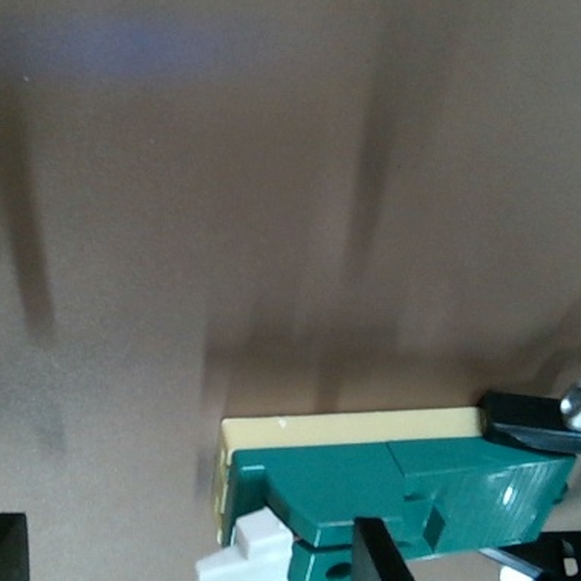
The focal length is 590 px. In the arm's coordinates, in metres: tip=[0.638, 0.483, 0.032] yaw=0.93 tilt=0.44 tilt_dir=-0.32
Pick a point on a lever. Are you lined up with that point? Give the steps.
Lever: at (243, 568)
Going straight down, the gripper lands at: (183, 440)
Offset right in the image ≈ 0.013 m
Offset up in the image ≈ -0.009 m
Image right, in the arm's axes = (cos(yaw), sin(yaw)) = (cos(0.93), sin(0.93)) = (0.598, 0.802)
Image up, in the arm's axes = (-sin(yaw), cos(yaw)) = (-0.802, 0.598)
Move = offset right * image right + offset up * image up = 0.013 * (0.598, 0.802) + (-0.009) * (-0.802, 0.598) = (0.015, 0.005) m
Target = tip + move = (0.638, 0.483) + (0.015, 0.005) = (0.653, 0.488) m
Length of the move = sqrt(0.015^2 + 0.005^2) = 0.016 m
Lined up (within 0.02 m)? 0.016 < 0.02, so yes
